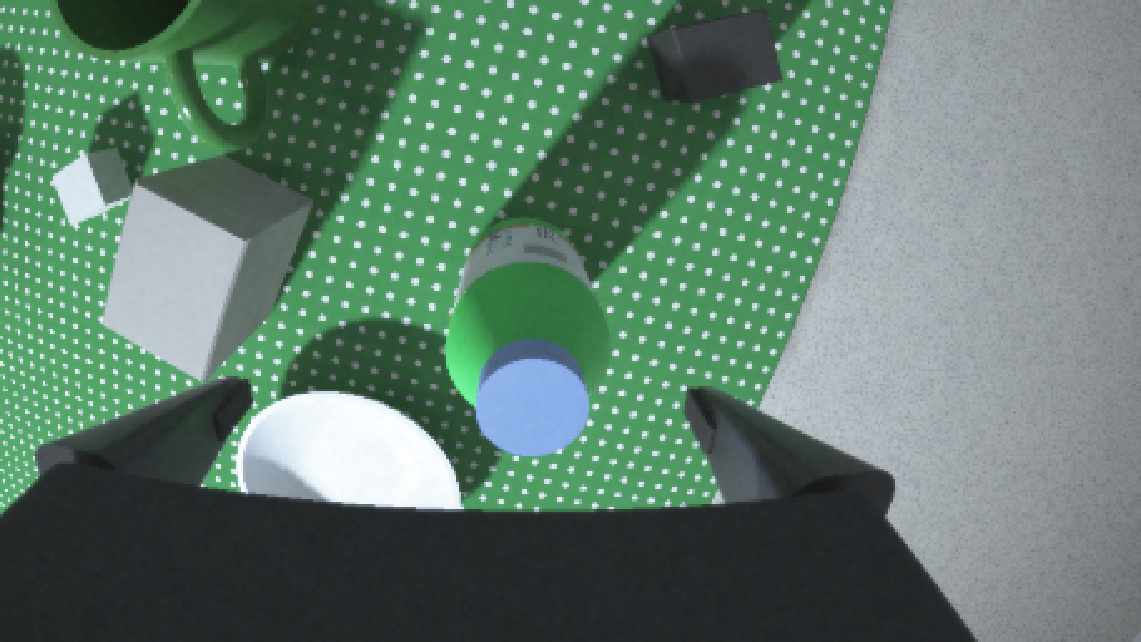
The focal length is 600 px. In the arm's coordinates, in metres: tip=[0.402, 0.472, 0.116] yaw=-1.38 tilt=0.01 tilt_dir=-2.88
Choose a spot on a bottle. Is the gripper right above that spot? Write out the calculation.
Bottle: pixel (527, 337)
Spot straight below the gripper: (472, 334)
Offset right in the image ≈ 0.016 m
Offset up in the image ≈ 0.003 m
Image right, in the arm's axes = (cos(yaw), sin(yaw)) = (cos(-1.38), sin(-1.38)) = (0.190, -0.982)
Image up, in the arm's axes = (-sin(yaw), cos(yaw)) = (0.982, 0.190)
Move = offset right × image right + offset up × image up = 0.016 × (0.190, -0.982) + 0.003 × (0.982, 0.190) = (0.006, -0.015) m
Goal = tip + move = (0.402, 0.472) + (0.006, -0.015) = (0.408, 0.457) m
Length of the move = √(0.006² + (-0.015)²) = 0.016 m
Lined up (within 0.02 m)? 0.016 < 0.02, so yes
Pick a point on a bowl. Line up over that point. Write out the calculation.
Bowl: pixel (344, 455)
Spot straight below the gripper: (472, 334)
Offset right in the image ≈ -0.074 m
Offset up in the image ≈ -0.109 m
Image right, in the arm's axes = (cos(yaw), sin(yaw)) = (cos(-1.38), sin(-1.38)) = (0.190, -0.982)
Image up, in the arm's axes = (-sin(yaw), cos(yaw)) = (0.982, 0.190)
Move = offset right × image right + offset up × image up = -0.074 × (0.190, -0.982) + (-0.109) × (0.982, 0.190) = (-0.121, 0.052) m
Goal = tip + move = (0.402, 0.472) + (-0.121, 0.052) = (0.281, 0.524) m
Length of the move = √((-0.121)² + 0.052²) = 0.132 m
Lined up to begin with (within 0.02 m)? 0.132 ≥ 0.02, so no
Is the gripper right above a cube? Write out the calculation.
Cube: pixel (94, 184)
Spot straight below the gripper: (472, 334)
Offset right in the image ≈ -0.182 m
Offset up in the image ≈ 0.039 m
Image right, in the arm's axes = (cos(yaw), sin(yaw)) = (cos(-1.38), sin(-1.38)) = (0.190, -0.982)
Image up, in the arm's axes = (-sin(yaw), cos(yaw)) = (0.982, 0.190)
Move = offset right × image right + offset up × image up = -0.182 × (0.190, -0.982) + 0.039 × (0.982, 0.190) = (0.004, 0.186) m
Goal = tip + move = (0.402, 0.472) + (0.004, 0.186) = (0.406, 0.658) m
Length of the move = √(0.004² + 0.186²) = 0.186 m
Lined up (within 0.02 m)? 0.186 ≥ 0.02, so no
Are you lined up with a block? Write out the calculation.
Block: pixel (201, 262)
Spot straight below the gripper: (472, 334)
Offset right in the image ≈ -0.097 m
Offset up in the image ≈ 0.016 m
Image right, in the arm's axes = (cos(yaw), sin(yaw)) = (cos(-1.38), sin(-1.38)) = (0.190, -0.982)
Image up, in the arm's axes = (-sin(yaw), cos(yaw)) = (0.982, 0.190)
Move = offset right × image right + offset up × image up = -0.097 × (0.190, -0.982) + 0.016 × (0.982, 0.190) = (-0.003, 0.098) m
Goal = tip + move = (0.402, 0.472) + (-0.003, 0.098) = (0.399, 0.570) m
Length of the move = √((-0.003)² + 0.098²) = 0.098 m
Lined up (within 0.02 m)? 0.098 ≥ 0.02, so no
